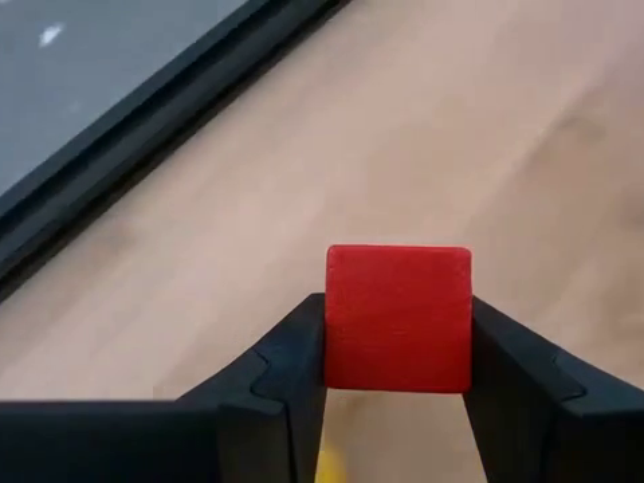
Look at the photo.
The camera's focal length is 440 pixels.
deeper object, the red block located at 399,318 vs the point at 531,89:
point at 531,89
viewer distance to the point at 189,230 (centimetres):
17.5
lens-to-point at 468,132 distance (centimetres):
19.2
